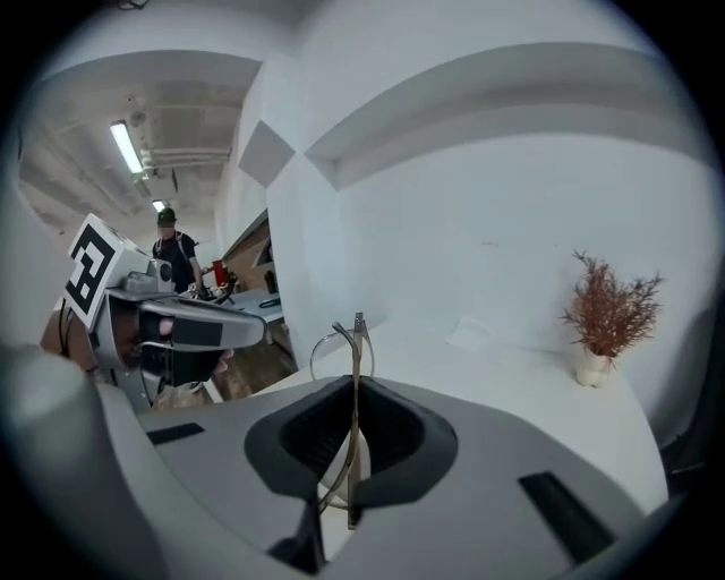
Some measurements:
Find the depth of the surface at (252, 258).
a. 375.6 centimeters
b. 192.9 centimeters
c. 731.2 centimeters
b
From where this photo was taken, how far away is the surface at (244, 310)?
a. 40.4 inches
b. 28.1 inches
a
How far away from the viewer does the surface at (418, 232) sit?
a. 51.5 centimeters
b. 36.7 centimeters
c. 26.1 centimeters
a
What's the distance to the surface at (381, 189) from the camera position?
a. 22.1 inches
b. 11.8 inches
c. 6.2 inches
a
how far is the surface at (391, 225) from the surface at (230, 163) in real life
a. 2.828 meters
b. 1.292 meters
a
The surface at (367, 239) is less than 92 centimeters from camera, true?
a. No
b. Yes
b
